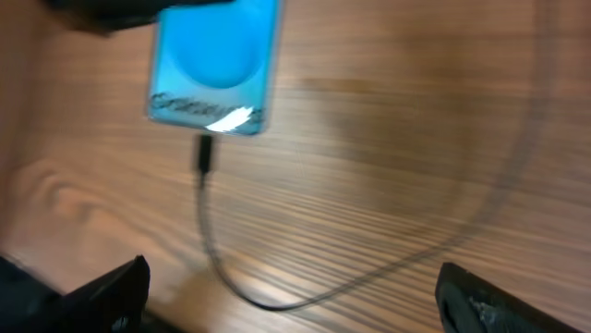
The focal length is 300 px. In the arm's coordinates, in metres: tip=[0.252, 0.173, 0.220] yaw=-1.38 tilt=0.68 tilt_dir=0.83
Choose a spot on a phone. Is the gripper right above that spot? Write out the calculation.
Phone: at (214, 65)
Where the gripper would land: (393, 220)
Gap right in the picture ≈ -0.074 m
Gap up in the picture ≈ 0.102 m
Picture right, in the arm's axes = (cos(yaw), sin(yaw)) = (cos(-1.38), sin(-1.38)) = (0.190, -0.982)
Picture up, in the arm's axes = (-sin(yaw), cos(yaw)) = (0.982, 0.190)
Move = gap right · picture right + gap up · picture up = -0.074 · (0.190, -0.982) + 0.102 · (0.982, 0.190) = (0.086, 0.092) m
Goal = tip + move = (0.252, 0.173) + (0.086, 0.092) = (0.338, 0.265) m
Distance to move = √(0.086² + 0.092²) = 0.126 m
Lined up (within 0.02 m)? 0.126 ≥ 0.02, so no
